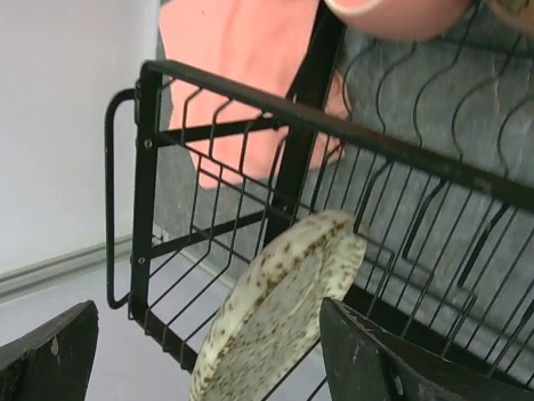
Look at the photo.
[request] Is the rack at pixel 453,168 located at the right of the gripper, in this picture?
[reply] Yes.
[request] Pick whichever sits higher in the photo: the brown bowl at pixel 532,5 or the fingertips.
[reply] In the photo, the brown bowl at pixel 532,5 appears higher than the fingertips.
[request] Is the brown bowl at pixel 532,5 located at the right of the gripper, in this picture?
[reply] Yes.
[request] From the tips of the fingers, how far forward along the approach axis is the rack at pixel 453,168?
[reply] 4.6cm in the pointing direction.
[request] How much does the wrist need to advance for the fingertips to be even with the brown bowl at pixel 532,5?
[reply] Still 16.9cm.
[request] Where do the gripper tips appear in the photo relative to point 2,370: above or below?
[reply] The gripper tips appear above point 2,370 in the photo.
